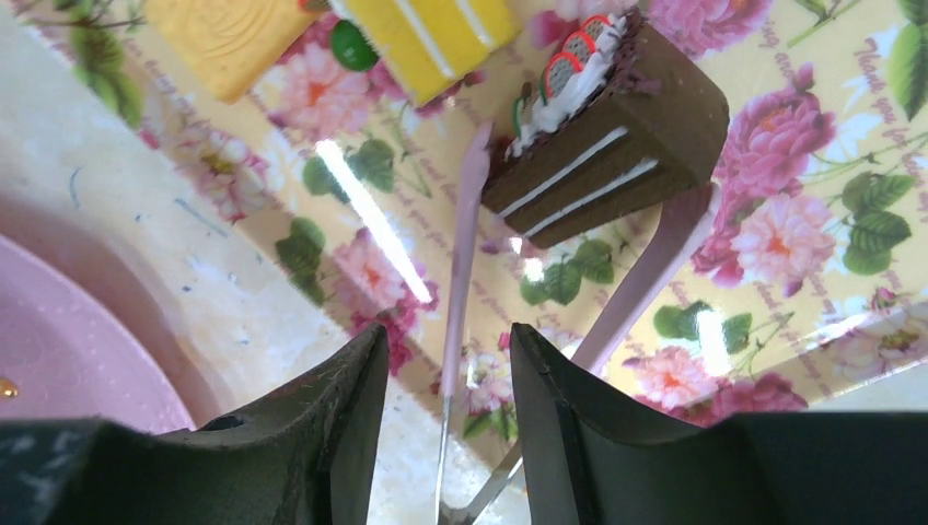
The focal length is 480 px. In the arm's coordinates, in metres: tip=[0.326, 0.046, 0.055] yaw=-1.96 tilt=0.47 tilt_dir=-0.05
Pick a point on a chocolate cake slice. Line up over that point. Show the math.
Chocolate cake slice: at (594, 164)
Spot straight below the gripper: (466, 288)
Gap right in the picture ≈ 0.037 m
Gap up in the picture ≈ 0.054 m
Picture right, in the arm's axes = (cos(yaw), sin(yaw)) = (cos(-1.96), sin(-1.96)) = (-0.379, -0.925)
Picture up, in the arm's axes = (-sin(yaw), cos(yaw)) = (0.925, -0.379)
Move = gap right × picture right + gap up × picture up = 0.037 × (-0.379, -0.925) + 0.054 × (0.925, -0.379) = (0.036, -0.055) m
Target = tip + move = (0.326, 0.046) + (0.036, -0.055) = (0.362, -0.009) m
Length of the move = √(0.036² + (-0.055)²) = 0.066 m
Lined up already (within 0.02 m)? 0.066 ≥ 0.02, so no
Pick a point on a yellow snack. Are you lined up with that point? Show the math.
Yellow snack: at (230, 35)
Spot straight below the gripper: (466, 288)
Gap right in the picture ≈ -0.072 m
Gap up in the picture ≈ 0.084 m
Picture right, in the arm's axes = (cos(yaw), sin(yaw)) = (cos(-1.96), sin(-1.96)) = (-0.379, -0.925)
Picture up, in the arm's axes = (-sin(yaw), cos(yaw)) = (0.925, -0.379)
Move = gap right × picture right + gap up × picture up = -0.072 × (-0.379, -0.925) + 0.084 × (0.925, -0.379) = (0.105, 0.035) m
Target = tip + move = (0.326, 0.046) + (0.105, 0.035) = (0.431, 0.081) m
Length of the move = √(0.105² + 0.035²) = 0.111 m
Lined up (within 0.02 m)? 0.111 ≥ 0.02, so no
